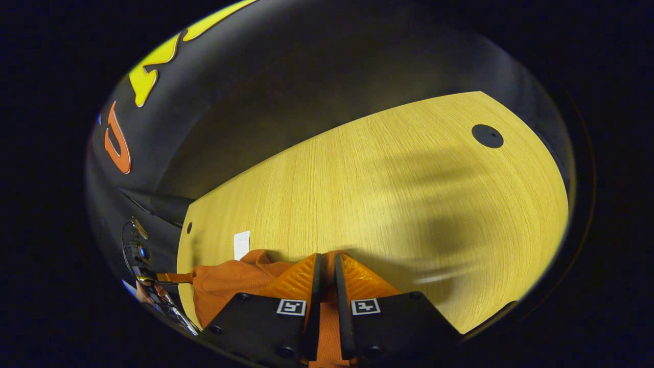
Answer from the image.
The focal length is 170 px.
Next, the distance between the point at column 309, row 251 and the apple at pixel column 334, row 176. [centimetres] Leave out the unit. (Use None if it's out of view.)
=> None
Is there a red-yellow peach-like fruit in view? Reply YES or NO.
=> NO.
